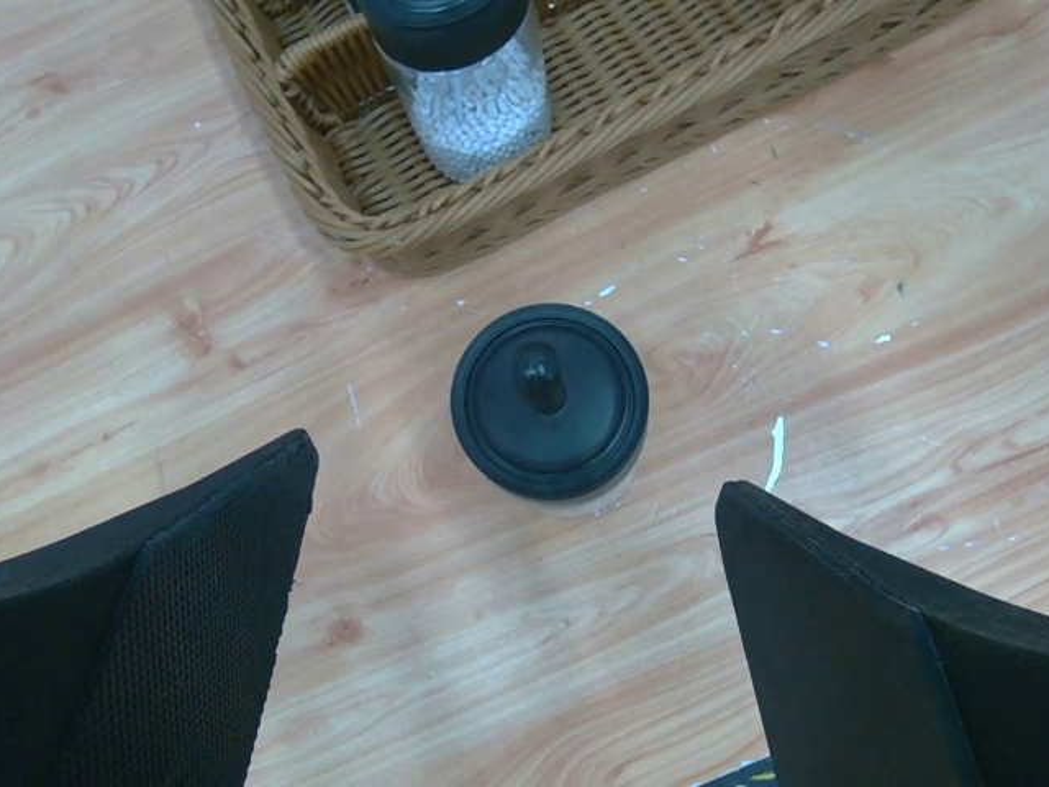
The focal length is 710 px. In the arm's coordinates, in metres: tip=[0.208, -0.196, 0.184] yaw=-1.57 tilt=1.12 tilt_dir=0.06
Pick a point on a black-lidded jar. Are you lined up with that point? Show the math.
Black-lidded jar: pixel (461, 45)
Where the gripper would land, going straight down: (562, 537)
Offset right in the picture ≈ -0.030 m
Offset up in the picture ≈ 0.164 m
Picture right, in the arm's axes = (cos(yaw), sin(yaw)) = (cos(-1.57), sin(-1.57)) = (0.001, -1.000)
Picture up, in the arm's axes = (-sin(yaw), cos(yaw)) = (1.000, 0.001)
Move = offset right * picture right + offset up * picture up = -0.030 * (0.001, -1.000) + 0.164 * (1.000, 0.001) = (0.164, 0.030) m
New position = tip + move = (0.208, -0.196) + (0.164, 0.030) = (0.372, -0.166) m
Length of the move = sqrt(0.164^2 + 0.030^2) = 0.167 m
Lined up (within 0.02 m)? 0.167 >= 0.02, so no
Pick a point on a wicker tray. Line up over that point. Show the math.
Wicker tray: pixel (751, 58)
Where the gripper would land, going straight down: (562, 537)
Offset right in the picture ≈ 0.079 m
Offset up in the picture ≈ 0.187 m
Picture right, in the arm's axes = (cos(yaw), sin(yaw)) = (cos(-1.57), sin(-1.57)) = (0.001, -1.000)
Picture up, in the arm's axes = (-sin(yaw), cos(yaw)) = (1.000, 0.001)
Move = offset right * picture right + offset up * picture up = 0.079 * (0.001, -1.000) + 0.187 * (1.000, 0.001) = (0.187, -0.079) m
New position = tip + move = (0.208, -0.196) + (0.187, -0.079) = (0.395, -0.275) m
Length of the move = sqrt(0.187^2 + (-0.079)^2) = 0.203 m
Lined up already (within 0.02 m)? 0.203 >= 0.02, so no
